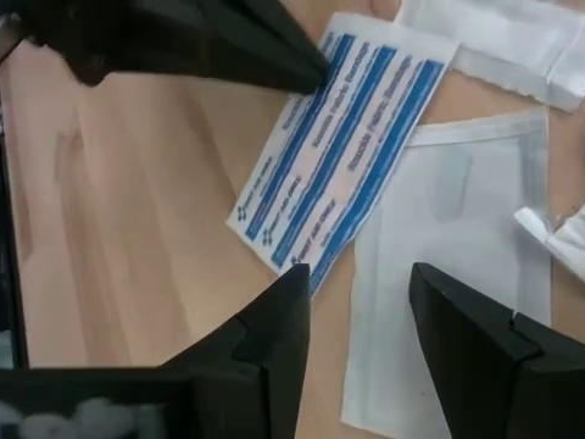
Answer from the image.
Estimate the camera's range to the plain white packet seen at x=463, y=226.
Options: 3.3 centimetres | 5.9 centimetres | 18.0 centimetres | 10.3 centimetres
10.3 centimetres
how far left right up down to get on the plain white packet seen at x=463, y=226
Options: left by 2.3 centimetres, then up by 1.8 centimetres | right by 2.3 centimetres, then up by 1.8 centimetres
right by 2.3 centimetres, then up by 1.8 centimetres
